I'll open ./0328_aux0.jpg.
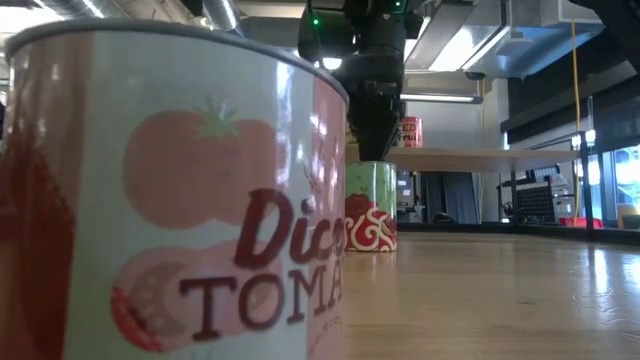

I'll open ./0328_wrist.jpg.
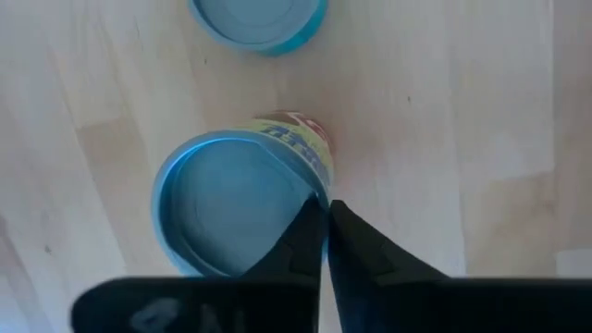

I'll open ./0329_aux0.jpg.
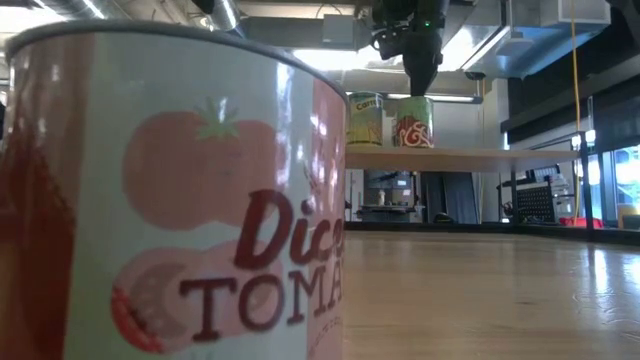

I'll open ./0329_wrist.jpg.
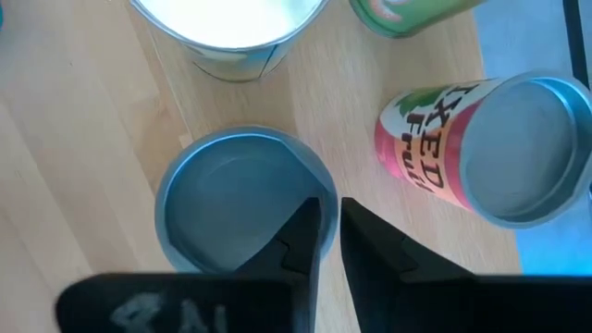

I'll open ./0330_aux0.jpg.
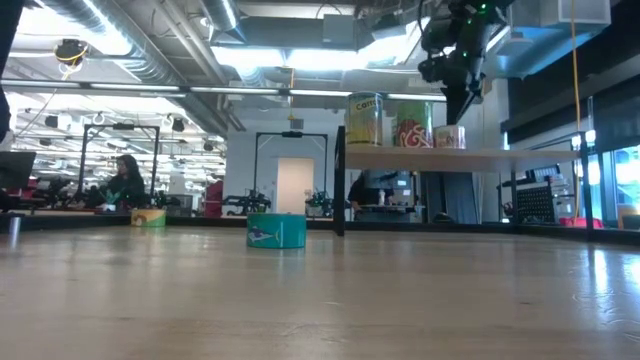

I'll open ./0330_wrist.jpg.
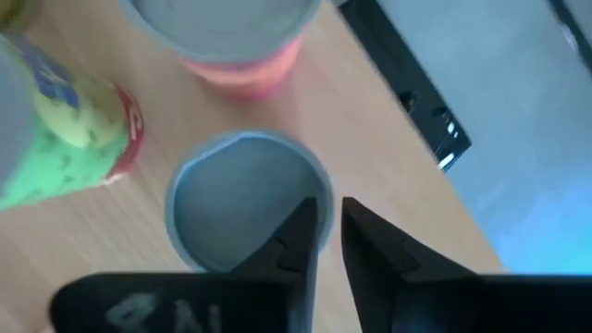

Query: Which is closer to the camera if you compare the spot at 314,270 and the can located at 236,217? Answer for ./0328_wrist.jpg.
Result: the spot at 314,270
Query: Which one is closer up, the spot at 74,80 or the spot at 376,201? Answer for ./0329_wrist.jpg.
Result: the spot at 376,201
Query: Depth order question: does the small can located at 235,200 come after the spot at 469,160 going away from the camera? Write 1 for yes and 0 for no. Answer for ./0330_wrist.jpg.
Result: 0
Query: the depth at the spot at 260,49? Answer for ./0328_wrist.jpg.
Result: 13.7 centimetres
